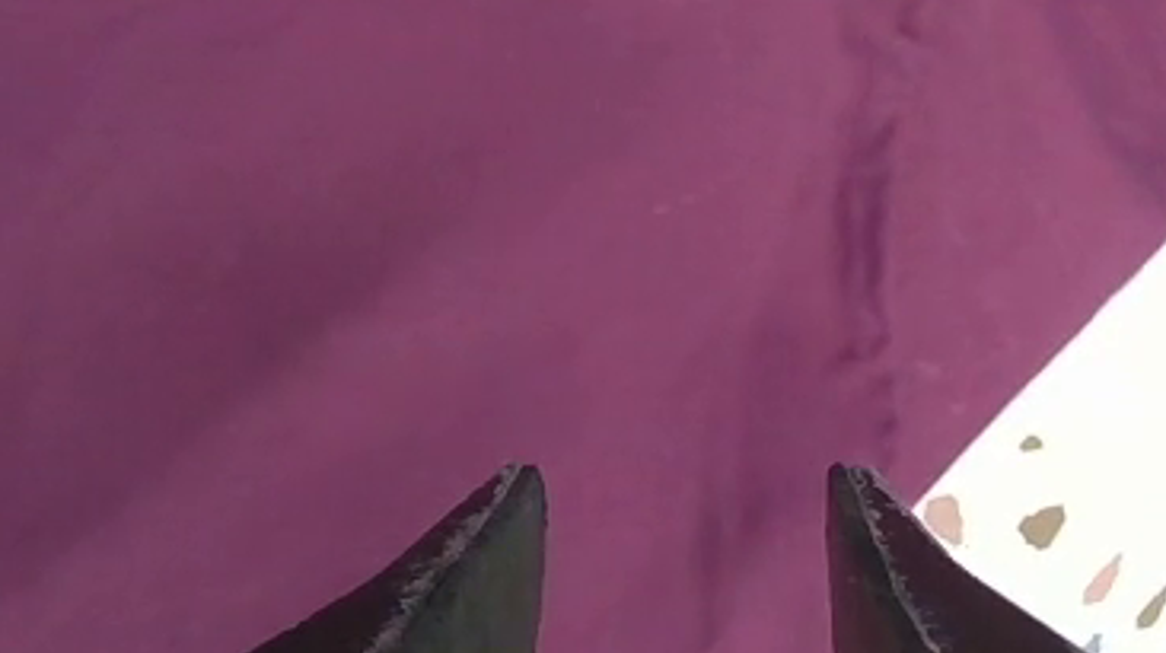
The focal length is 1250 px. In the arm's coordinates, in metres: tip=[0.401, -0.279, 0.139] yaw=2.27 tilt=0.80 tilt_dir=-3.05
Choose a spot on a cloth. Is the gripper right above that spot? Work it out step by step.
Cloth: at (387, 1)
Spot straight below the gripper: (478, 339)
Offset right in the image ~ -0.012 m
Offset up in the image ~ 0.056 m
Image right, in the arm's axes = (cos(yaw), sin(yaw)) = (cos(2.27), sin(2.27)) = (-0.644, 0.765)
Image up, in the arm's axes = (-sin(yaw), cos(yaw)) = (-0.765, -0.644)
Move = offset right * image right + offset up * image up = -0.012 * (-0.644, 0.765) + 0.056 * (-0.765, -0.644) = (-0.035, -0.045) m
New position = tip + move = (0.401, -0.279) + (-0.035, -0.045) = (0.366, -0.324) m
Distance to move = sqrt((-0.035)**2 + (-0.045)**2) = 0.057 m
Lined up (within 0.02 m)? 0.057 >= 0.02, so no
